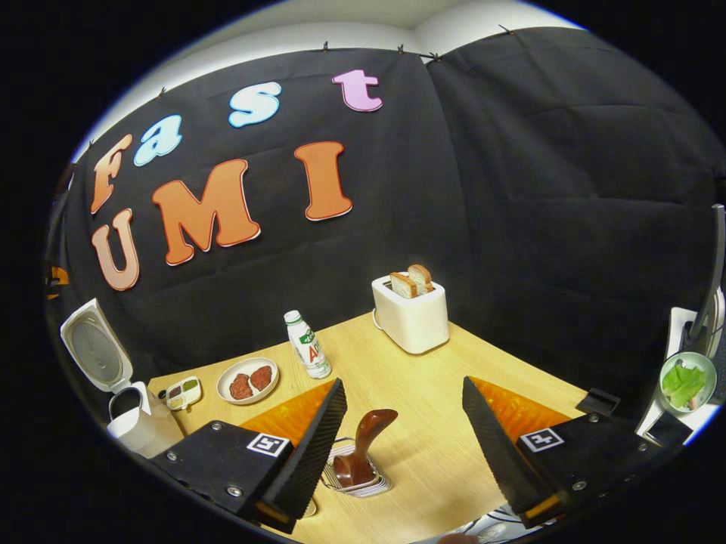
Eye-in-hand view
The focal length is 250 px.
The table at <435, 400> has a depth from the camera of 386 mm.
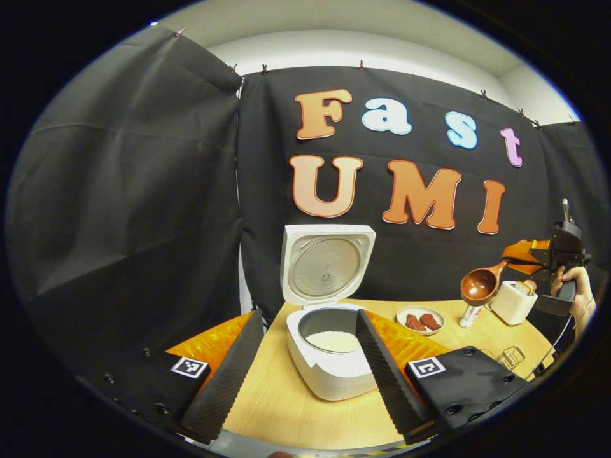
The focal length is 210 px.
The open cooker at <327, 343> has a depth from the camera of 506 mm.
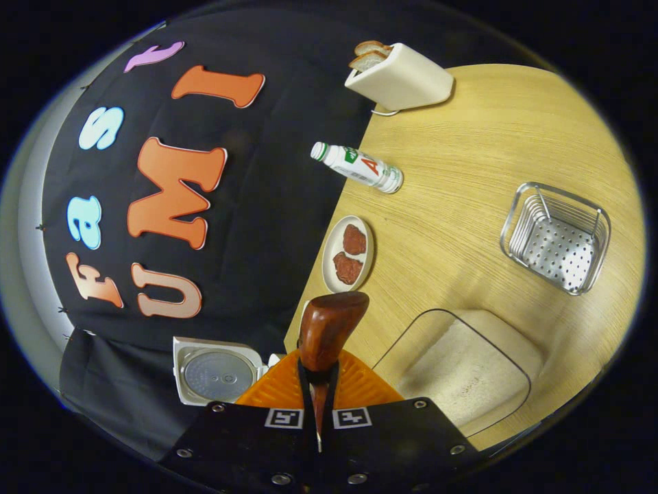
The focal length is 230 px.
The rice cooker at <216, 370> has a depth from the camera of 389 mm.
